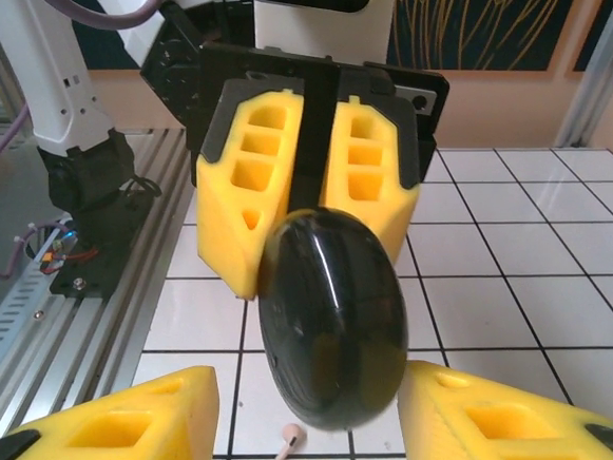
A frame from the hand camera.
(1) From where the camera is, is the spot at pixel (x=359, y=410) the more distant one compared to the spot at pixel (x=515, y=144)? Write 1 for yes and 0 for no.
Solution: 0
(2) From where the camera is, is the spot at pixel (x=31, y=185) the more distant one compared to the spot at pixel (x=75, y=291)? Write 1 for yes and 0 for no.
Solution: 1
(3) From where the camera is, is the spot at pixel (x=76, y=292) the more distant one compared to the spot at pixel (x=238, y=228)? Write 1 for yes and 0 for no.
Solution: 1
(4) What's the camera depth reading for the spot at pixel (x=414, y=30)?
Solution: 67.9 centimetres.
